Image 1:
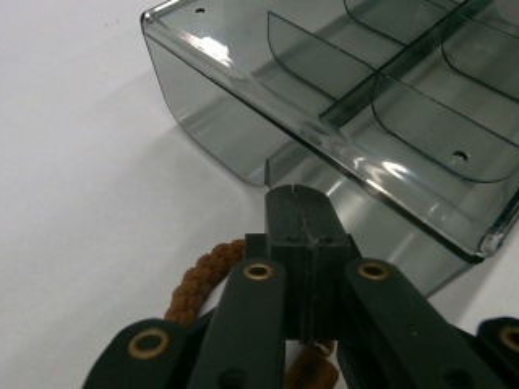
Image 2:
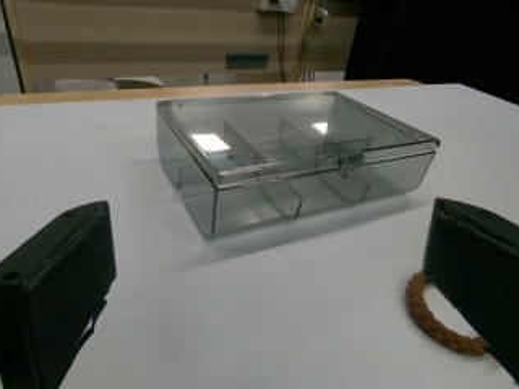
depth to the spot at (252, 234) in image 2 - 0.23 metres
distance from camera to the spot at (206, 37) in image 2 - 1.41 metres
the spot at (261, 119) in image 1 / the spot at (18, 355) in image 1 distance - 0.10 metres
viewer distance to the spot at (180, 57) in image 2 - 1.40 metres
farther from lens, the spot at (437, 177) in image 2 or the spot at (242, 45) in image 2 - the spot at (242, 45) in image 2
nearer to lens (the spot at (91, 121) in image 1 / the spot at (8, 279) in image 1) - the spot at (8, 279) in image 1
